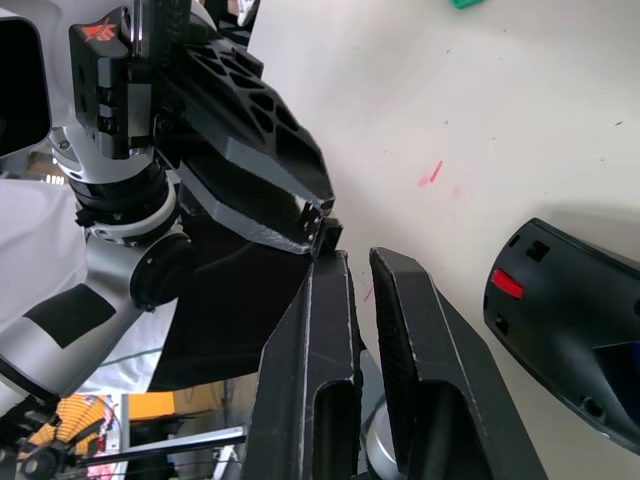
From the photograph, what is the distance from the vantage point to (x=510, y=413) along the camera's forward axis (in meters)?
0.057

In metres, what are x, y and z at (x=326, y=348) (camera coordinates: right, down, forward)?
(0.001, 0.017, 0.062)

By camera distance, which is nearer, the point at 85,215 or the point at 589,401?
the point at 589,401

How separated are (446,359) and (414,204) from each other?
0.629 ft

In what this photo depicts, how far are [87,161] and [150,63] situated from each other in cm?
12.1

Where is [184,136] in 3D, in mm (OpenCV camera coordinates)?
(-49, -37, 141)

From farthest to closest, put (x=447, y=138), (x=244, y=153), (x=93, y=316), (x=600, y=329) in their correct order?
(x=93, y=316), (x=447, y=138), (x=600, y=329), (x=244, y=153)

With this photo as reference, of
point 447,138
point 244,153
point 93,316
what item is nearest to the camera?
point 244,153

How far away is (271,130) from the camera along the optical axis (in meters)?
0.112

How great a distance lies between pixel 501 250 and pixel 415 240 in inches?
2.31

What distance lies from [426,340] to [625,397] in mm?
107

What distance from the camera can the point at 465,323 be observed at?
0.069 meters

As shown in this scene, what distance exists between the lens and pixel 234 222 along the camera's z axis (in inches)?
4.79

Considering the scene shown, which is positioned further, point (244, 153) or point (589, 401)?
point (589, 401)

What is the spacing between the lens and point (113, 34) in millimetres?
130

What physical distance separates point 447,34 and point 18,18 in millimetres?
215

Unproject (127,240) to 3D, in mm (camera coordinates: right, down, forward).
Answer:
(-141, 2, 284)

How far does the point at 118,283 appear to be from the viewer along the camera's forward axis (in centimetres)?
29.1

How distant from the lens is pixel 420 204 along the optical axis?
241 mm

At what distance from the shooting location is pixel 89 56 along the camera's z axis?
0.408 ft

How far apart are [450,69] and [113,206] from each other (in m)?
0.230

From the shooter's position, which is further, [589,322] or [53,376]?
[53,376]

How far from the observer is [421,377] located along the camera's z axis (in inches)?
2.33
